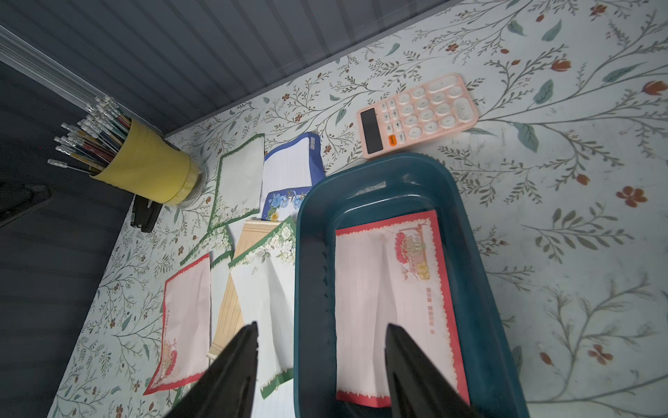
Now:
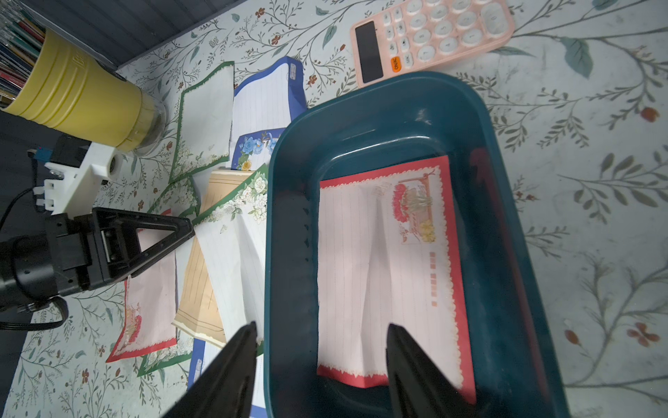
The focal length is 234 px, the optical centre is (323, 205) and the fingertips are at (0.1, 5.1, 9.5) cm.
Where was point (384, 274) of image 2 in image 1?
[390, 307]
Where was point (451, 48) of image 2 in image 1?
[433, 129]
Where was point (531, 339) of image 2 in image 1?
[501, 357]
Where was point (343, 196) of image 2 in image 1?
[355, 242]
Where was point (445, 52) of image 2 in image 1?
[429, 132]
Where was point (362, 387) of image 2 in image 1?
[375, 407]
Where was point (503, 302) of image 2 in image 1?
[483, 327]
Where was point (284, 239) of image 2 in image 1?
[309, 277]
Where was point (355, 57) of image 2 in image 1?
[361, 134]
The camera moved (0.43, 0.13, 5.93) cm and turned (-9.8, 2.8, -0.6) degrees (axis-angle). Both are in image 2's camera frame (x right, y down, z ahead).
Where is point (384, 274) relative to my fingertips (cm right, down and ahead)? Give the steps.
Same point in image 1: (390, 307)
Lens distortion: small, but non-square pixels can throw off triangulation
Depth ≈ 20.3 cm
Right of the camera ≈ 5.2 cm
Down from the camera ≈ 5.6 cm
Offset = (right, down, depth) - fingertips = (5.2, 5.6, 20.3) - (0.1, 5.1, 9.5) = (5.1, 0.5, 10.8) cm
Would closing now pinch that exact spot? no
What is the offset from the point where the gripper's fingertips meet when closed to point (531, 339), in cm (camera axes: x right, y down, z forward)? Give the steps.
Same point in image 1: (501, 357)
Lens distortion: small
Corrected for the turn = (501, 357) rotated by (9.8, -2.8, 0.6) degrees = (468, 303)
Parallax in x = 468 - 531 = -63 px
Pixels from centre = 468 - 323 = 145 px
Depth = (focal length * move right - pixels from centre * move ahead) / parallax = (234 * 0.43 - 145 * 5.93) / (-63) = (100.62 - 859.85) / (-63) = -759.23 / (-63) = 12.1 cm
Right of the camera ≈ 10.8 cm
Down from the camera ≈ 6.5 cm
Offset = (right, down, depth) - fingertips = (10.8, 6.5, 12.1) - (0.1, 5.1, 9.5) = (10.7, 1.4, 2.6) cm
Would closing now pinch that exact spot? no
